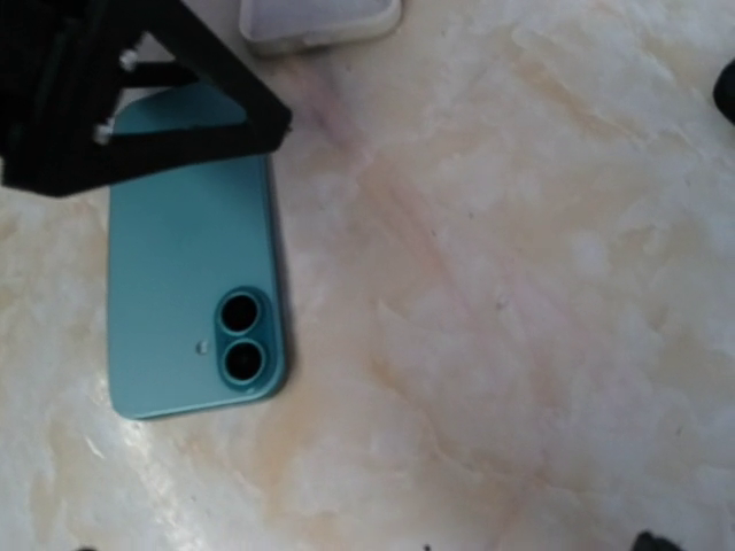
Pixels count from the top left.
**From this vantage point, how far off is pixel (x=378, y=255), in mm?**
216 millimetres

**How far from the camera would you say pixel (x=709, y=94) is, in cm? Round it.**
21 centimetres

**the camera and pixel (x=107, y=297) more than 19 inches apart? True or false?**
false

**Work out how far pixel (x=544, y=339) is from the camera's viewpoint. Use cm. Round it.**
19 centimetres

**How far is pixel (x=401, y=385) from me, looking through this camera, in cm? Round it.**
20 centimetres

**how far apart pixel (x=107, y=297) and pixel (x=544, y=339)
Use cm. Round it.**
17 centimetres

